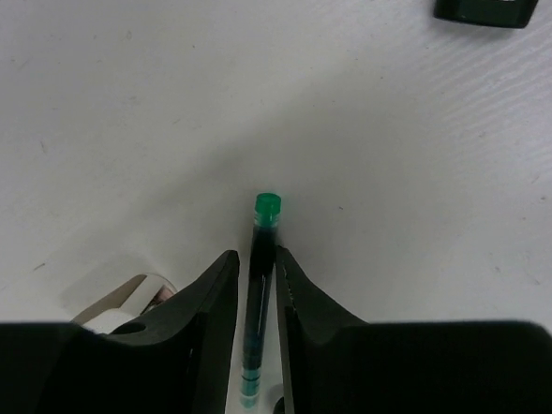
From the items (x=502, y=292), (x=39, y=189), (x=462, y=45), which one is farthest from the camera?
(x=39, y=189)

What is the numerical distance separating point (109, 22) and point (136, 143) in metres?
0.043

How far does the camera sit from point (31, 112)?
149mm

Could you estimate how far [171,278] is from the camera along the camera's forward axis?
0.168 m

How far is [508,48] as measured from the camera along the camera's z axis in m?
0.106

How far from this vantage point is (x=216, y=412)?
0.352 feet

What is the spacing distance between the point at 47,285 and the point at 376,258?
6.52 inches

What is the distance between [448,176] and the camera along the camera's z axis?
124 mm

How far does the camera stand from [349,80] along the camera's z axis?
119 millimetres

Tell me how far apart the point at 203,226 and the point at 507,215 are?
111 millimetres

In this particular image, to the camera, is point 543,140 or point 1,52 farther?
point 1,52

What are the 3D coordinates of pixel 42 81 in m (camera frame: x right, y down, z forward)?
(-0.092, -0.050, 0.143)

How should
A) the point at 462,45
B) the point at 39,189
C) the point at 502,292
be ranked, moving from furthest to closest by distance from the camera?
1. the point at 39,189
2. the point at 502,292
3. the point at 462,45

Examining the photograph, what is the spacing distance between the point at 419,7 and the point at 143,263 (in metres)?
0.145

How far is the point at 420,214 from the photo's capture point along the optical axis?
13.1 cm

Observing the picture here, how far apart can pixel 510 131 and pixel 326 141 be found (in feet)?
0.186

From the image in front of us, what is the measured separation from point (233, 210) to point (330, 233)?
0.039m

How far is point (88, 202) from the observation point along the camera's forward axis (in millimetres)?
161

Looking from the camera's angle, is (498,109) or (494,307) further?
(494,307)

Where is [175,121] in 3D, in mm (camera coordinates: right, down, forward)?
(-37, -32, 137)

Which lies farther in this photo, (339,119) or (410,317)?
(410,317)

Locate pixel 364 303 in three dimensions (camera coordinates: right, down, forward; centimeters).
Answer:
(3.6, 3.9, 15.1)

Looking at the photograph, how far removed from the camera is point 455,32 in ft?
0.352
